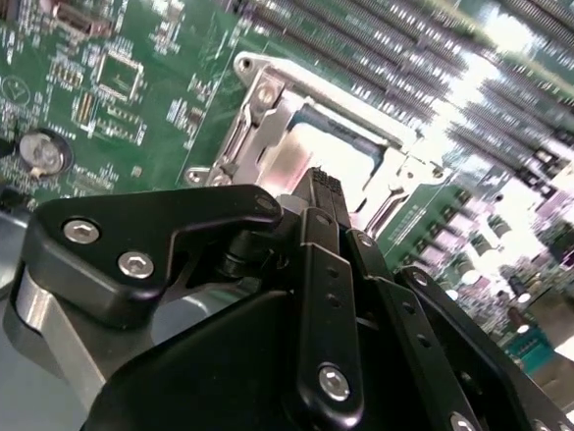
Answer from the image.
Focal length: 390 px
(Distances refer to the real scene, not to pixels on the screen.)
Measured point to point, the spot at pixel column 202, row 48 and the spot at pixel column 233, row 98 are two centimetres apart.
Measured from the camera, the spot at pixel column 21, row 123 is seventeen centimetres away.
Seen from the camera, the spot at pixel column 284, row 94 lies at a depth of fifteen centimetres.
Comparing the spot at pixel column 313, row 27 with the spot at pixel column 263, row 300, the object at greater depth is the spot at pixel column 313, row 27.
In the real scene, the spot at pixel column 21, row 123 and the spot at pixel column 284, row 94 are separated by twelve centimetres, point to point.
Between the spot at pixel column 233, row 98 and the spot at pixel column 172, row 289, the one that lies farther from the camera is the spot at pixel column 233, row 98.
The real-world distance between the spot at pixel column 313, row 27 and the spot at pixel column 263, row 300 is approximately eleven centimetres.
